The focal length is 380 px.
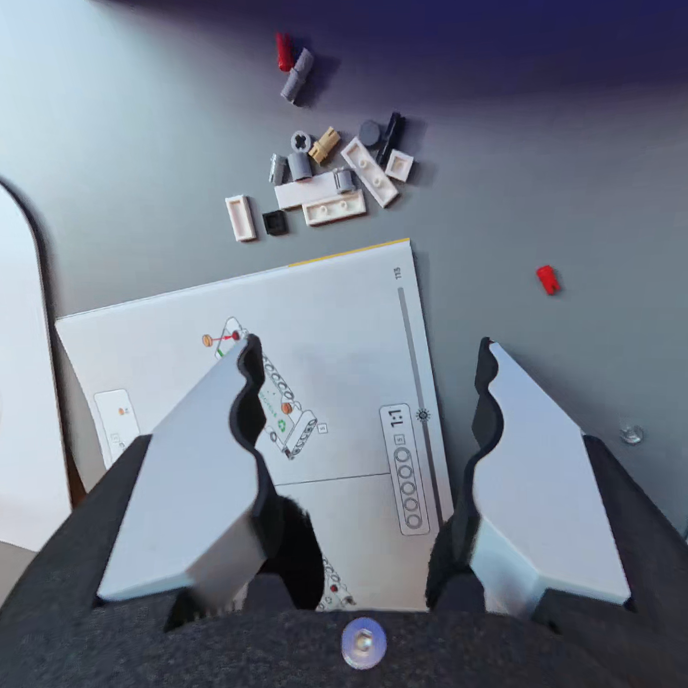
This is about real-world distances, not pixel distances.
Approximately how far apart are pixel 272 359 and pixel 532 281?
11.3 cm

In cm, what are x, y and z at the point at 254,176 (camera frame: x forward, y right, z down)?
(15.7, -3.4, -6.4)

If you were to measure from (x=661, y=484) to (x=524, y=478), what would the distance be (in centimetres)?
13.0

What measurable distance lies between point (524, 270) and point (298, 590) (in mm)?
181

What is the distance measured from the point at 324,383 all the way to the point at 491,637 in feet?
0.427

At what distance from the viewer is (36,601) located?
0.057 meters

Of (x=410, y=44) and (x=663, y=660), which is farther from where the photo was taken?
(x=410, y=44)

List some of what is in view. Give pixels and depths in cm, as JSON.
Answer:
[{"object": "grey table", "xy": [115, 126], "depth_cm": 16.5}, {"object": "open booklet", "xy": [334, 320], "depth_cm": 16.4}]

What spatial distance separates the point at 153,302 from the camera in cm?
18.2

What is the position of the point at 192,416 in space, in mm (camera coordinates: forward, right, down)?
(96, -38, 19)

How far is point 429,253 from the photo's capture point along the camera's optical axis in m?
0.149

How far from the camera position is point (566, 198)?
133 millimetres

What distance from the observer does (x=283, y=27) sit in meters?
0.142

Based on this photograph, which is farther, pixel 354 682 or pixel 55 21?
pixel 55 21

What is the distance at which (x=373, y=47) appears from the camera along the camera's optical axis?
0.137m

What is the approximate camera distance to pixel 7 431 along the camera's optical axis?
8.74 inches

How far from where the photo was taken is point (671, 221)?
12.7cm
